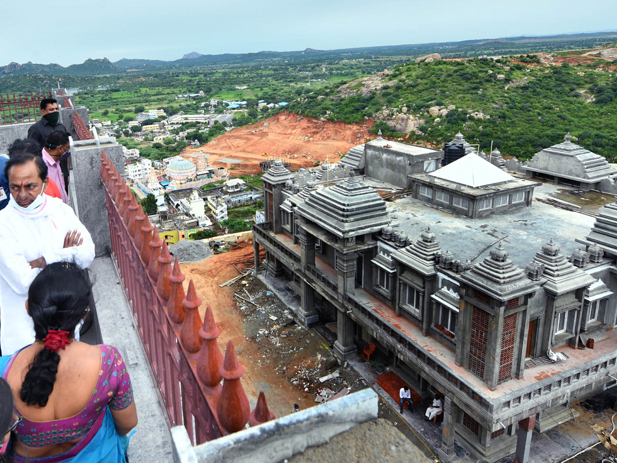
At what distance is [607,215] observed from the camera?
14.9m

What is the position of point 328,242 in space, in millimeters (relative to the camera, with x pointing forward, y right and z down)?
(17466, 680, 379)

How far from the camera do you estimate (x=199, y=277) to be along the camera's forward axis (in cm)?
2792

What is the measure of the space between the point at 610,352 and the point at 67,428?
14942mm

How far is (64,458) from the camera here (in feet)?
9.73

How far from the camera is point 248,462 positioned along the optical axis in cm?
257

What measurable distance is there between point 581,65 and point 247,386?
7622 cm

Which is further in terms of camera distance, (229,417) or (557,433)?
(557,433)

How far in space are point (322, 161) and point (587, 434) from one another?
4917cm

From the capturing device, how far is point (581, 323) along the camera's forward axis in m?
14.7

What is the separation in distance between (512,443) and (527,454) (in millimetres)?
831

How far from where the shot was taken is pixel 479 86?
6538cm

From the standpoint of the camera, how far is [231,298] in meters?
25.1

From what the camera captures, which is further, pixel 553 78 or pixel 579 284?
pixel 553 78

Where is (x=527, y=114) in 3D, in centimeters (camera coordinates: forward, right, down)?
(5872, 2529, -1345)

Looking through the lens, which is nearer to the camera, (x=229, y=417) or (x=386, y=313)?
(x=229, y=417)

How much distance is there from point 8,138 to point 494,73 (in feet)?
212

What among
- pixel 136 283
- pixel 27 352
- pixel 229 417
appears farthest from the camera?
pixel 136 283

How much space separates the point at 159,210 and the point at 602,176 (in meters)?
33.2

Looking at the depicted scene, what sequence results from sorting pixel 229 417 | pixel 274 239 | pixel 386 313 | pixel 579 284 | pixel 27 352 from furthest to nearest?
pixel 274 239 → pixel 386 313 → pixel 579 284 → pixel 27 352 → pixel 229 417

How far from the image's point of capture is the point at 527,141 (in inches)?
2050

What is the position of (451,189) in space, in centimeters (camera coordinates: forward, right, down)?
(1982, 555, -162)

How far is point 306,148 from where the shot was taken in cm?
6815
